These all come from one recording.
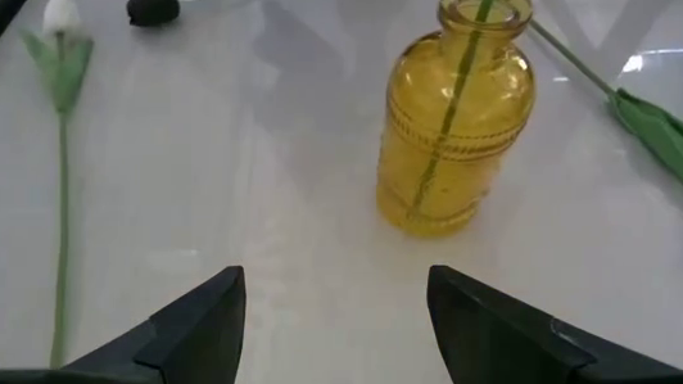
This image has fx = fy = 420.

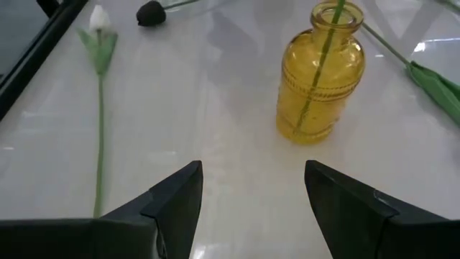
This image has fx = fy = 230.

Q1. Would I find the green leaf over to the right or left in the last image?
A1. right

